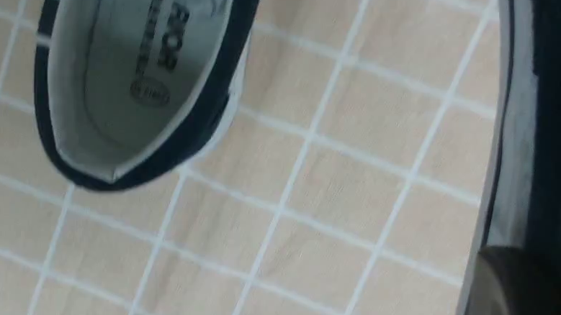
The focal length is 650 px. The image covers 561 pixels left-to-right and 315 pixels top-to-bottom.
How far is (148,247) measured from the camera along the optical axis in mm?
317

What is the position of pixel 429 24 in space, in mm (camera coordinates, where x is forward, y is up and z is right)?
(275, 56, 62)

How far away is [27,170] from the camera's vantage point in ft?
1.03

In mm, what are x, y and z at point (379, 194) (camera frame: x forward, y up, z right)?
(295, -17, 44)

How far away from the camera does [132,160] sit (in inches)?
8.90

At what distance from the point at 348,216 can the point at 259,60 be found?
0.08m

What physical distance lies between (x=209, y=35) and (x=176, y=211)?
3.76 inches

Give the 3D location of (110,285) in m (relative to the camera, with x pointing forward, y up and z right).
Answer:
(0.324, -0.064, -0.085)

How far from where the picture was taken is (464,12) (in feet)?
0.89

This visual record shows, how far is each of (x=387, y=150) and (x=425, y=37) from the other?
51mm

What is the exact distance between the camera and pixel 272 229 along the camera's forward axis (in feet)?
1.00

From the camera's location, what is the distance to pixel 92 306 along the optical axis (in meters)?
0.33

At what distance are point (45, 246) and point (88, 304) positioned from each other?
3.7 cm

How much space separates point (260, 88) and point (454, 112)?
85 millimetres

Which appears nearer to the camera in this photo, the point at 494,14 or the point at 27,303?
the point at 494,14

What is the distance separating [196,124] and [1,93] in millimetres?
132

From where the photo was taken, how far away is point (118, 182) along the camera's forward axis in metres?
0.23

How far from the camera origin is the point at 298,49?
284 mm

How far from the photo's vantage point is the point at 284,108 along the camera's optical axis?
0.29m
